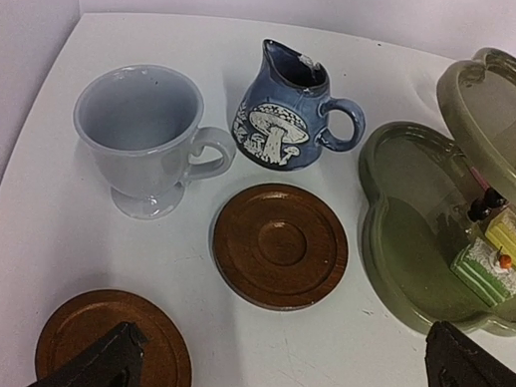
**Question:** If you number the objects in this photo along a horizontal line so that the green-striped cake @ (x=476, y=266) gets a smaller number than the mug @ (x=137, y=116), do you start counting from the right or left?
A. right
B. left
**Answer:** A. right

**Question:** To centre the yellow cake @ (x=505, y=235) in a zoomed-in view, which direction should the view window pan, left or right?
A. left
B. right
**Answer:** B. right

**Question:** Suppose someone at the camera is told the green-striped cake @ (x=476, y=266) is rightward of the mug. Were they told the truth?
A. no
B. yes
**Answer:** B. yes

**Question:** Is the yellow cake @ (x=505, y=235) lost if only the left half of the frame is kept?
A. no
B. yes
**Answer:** B. yes

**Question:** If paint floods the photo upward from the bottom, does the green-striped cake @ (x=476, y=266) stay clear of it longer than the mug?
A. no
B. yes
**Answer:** A. no

